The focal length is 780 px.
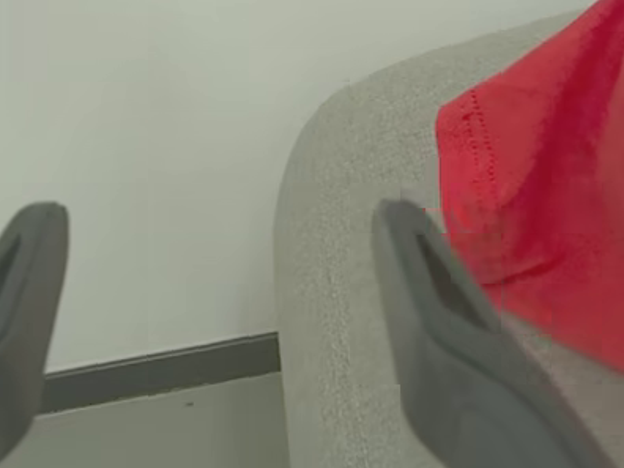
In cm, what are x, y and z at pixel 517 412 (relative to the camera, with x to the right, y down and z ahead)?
(2.1, 1.8, 7.9)

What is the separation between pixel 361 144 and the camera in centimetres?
42.6

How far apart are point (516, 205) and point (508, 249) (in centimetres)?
2.0

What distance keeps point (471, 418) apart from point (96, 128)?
0.517 metres

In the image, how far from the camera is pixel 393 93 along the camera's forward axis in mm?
455

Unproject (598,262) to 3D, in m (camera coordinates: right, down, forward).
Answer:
(0.094, 0.009, 0.260)

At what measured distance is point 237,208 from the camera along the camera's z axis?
61.5 cm

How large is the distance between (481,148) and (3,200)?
44.4 cm

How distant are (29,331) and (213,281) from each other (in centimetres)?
57.6

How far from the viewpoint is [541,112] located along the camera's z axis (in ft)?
0.825

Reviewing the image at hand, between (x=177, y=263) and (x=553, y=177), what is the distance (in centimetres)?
43.7

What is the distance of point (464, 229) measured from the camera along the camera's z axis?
0.269 meters

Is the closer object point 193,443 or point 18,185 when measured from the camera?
point 18,185

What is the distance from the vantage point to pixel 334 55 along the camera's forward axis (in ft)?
1.757

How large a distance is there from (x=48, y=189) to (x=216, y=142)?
0.455ft

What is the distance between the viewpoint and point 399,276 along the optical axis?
3.97 inches

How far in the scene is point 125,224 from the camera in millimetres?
618

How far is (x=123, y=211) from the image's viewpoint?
1.999ft

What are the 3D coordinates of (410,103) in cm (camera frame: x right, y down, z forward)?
(5.5, -7.4, 43.5)
